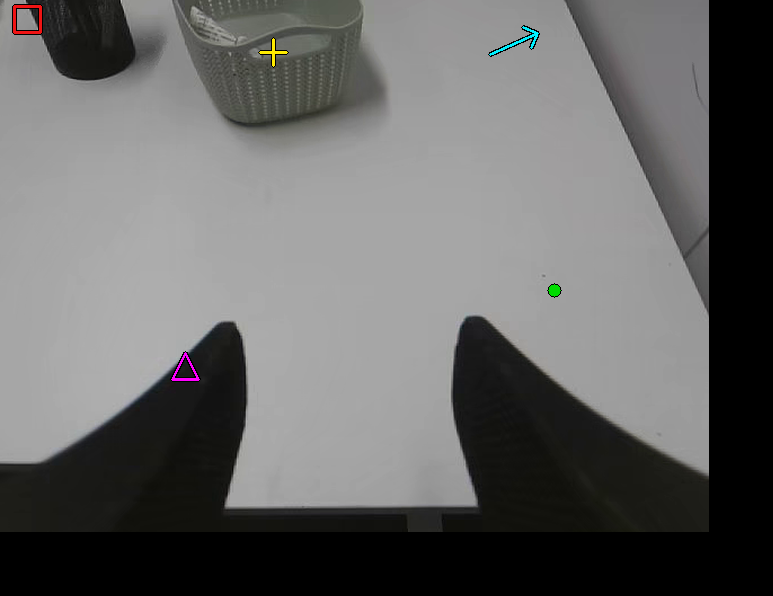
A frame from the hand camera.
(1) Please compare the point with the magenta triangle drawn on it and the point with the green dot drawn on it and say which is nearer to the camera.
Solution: The point with the magenta triangle drawn on it.
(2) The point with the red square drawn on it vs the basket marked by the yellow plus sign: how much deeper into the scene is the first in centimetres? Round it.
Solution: About 12 cm.
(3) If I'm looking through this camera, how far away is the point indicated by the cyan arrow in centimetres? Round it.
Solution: About 58 cm.
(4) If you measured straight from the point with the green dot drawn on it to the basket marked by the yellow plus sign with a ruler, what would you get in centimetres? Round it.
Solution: About 29 cm.
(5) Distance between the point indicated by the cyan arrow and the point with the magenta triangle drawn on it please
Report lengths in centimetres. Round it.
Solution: About 60 cm.
